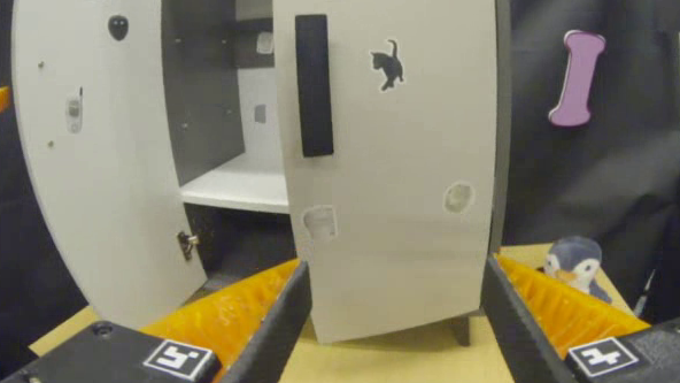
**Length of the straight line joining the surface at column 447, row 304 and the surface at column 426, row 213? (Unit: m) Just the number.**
0.194

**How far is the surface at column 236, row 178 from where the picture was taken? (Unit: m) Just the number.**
0.653

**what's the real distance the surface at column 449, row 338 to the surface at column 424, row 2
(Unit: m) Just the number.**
0.671

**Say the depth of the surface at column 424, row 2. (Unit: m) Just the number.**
0.337

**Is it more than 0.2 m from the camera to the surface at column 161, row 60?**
Yes

